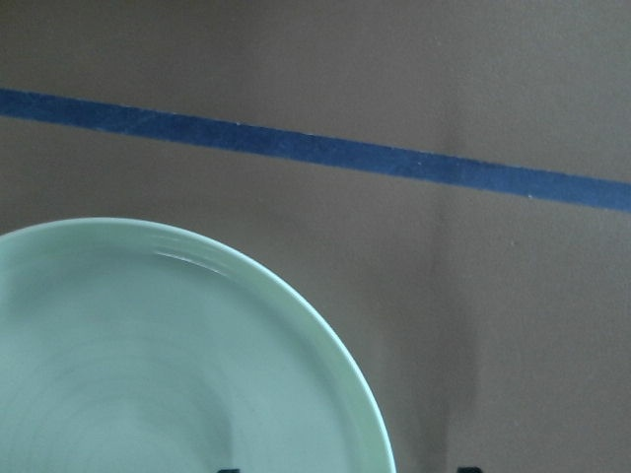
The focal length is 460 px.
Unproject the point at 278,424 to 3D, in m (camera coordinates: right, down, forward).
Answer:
(-0.013, 0.063, 0.155)

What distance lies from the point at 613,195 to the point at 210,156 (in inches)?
5.51

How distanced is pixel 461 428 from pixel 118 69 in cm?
17.4

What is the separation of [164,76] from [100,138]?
3.2 cm

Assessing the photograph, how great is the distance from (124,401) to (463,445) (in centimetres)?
11.8

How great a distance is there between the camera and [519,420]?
0.522 ft

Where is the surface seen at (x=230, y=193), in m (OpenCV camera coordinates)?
(-0.030, -0.016, 0.161)

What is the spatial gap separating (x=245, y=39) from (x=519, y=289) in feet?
0.421

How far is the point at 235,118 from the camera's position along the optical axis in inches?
6.29

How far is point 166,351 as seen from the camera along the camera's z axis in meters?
0.156

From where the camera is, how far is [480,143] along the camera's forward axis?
157 millimetres

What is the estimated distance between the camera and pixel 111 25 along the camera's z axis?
0.160 metres

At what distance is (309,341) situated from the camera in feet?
0.498

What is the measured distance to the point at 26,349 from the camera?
6.12 inches

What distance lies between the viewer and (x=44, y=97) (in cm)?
16.2

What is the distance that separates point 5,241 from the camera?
0.144 meters

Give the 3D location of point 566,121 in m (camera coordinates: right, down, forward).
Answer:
(0.086, -0.040, 0.156)

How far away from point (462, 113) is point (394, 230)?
4.6cm
